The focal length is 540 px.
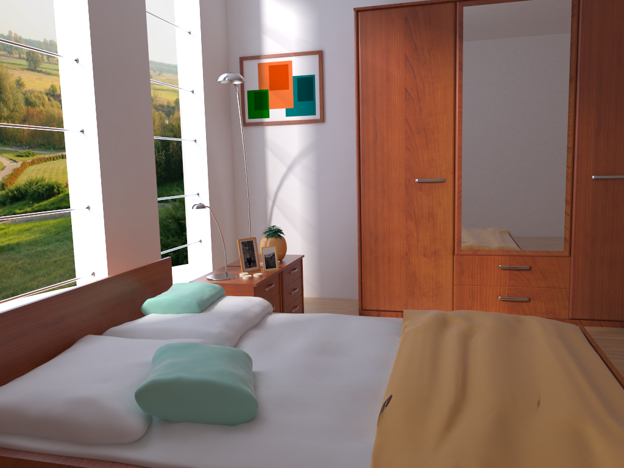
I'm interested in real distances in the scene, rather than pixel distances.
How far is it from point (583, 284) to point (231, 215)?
2.50 meters

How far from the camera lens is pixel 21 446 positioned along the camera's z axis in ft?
4.72

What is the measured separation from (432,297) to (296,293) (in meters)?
0.89

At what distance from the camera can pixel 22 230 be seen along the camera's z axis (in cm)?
457

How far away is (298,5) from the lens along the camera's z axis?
3948 millimetres

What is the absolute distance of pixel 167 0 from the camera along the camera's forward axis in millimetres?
5626

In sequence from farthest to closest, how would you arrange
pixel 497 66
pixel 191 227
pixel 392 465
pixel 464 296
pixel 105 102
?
1. pixel 191 227
2. pixel 464 296
3. pixel 497 66
4. pixel 105 102
5. pixel 392 465

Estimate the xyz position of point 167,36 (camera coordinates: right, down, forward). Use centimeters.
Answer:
(-151, -206, 566)

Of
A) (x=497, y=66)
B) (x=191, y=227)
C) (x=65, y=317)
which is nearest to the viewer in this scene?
(x=65, y=317)

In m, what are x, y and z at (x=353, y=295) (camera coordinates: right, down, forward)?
(0.31, 0.47, 4.12)

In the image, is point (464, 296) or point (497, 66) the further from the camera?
point (464, 296)

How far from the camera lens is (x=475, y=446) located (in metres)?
1.27

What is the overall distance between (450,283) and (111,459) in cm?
253

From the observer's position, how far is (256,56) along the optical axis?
4061 millimetres

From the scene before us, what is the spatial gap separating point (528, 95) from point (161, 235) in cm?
394

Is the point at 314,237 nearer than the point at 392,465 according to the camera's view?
No

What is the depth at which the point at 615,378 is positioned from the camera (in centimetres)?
176

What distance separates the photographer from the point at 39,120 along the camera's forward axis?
466cm

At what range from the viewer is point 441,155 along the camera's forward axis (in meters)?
3.38

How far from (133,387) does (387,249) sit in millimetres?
2223

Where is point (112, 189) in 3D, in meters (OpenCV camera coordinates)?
(-1.01, -0.22, 2.74)

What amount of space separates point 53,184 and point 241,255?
2.66 metres
